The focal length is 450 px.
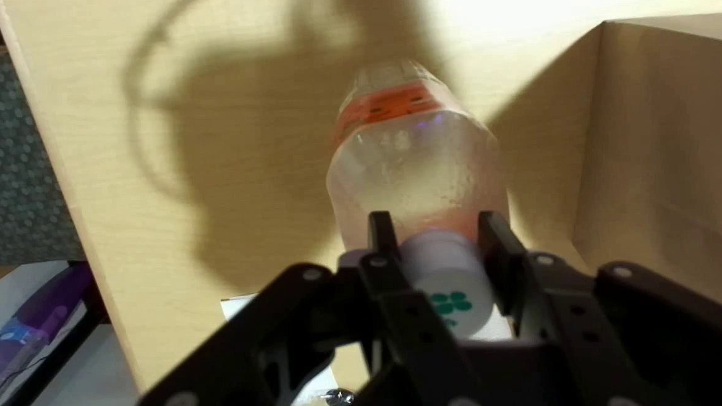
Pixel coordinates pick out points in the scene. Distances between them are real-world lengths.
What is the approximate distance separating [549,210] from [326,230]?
8.88 inches

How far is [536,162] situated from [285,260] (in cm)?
27.7

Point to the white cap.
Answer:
[455,320]

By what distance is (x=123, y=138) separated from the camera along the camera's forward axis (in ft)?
1.494

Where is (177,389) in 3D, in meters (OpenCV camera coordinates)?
(-0.033, 0.034, 0.082)

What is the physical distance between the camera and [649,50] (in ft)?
0.987

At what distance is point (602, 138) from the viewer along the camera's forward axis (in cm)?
38.4

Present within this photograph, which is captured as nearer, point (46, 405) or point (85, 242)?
point (85, 242)

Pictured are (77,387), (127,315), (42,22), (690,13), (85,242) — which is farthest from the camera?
(77,387)

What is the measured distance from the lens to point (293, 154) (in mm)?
447

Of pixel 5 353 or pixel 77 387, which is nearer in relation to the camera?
pixel 5 353

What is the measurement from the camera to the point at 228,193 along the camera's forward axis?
0.470m

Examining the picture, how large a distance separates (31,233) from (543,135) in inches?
35.97

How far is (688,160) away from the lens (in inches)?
10.52

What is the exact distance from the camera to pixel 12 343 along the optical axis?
41.89 inches

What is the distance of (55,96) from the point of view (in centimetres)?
44.4

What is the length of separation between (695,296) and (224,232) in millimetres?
442

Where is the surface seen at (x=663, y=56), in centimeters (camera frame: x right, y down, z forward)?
(18.8, -9.1, 28.3)
